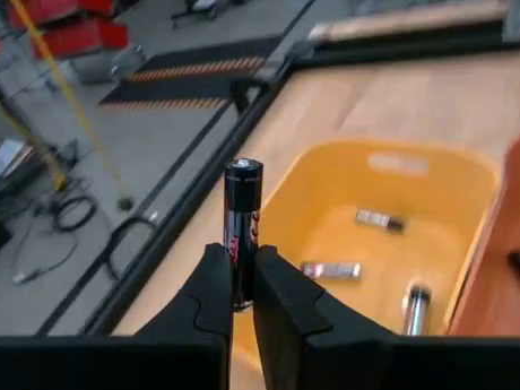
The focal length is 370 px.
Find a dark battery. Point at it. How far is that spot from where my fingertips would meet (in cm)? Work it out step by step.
Where the fingertips would meet: pixel (248, 262), depth: about 11.0 cm
Dark battery: pixel (243, 211), depth: about 9.7 cm
Ahead = object depth - fingertip depth = 9.7 - 11.0 = -1.3 cm
Right of the fingertips: about -0.2 cm
Down from the fingertips: about -1.5 cm
Straight-line distance = sqrt(ahead^2 + right^2 + down^2) = sqrt((-1.3)^2 + (-0.2)^2 + (-1.5)^2) = 2.0 cm
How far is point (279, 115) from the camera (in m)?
0.528
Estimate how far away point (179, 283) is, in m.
0.371
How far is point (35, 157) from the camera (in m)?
2.817
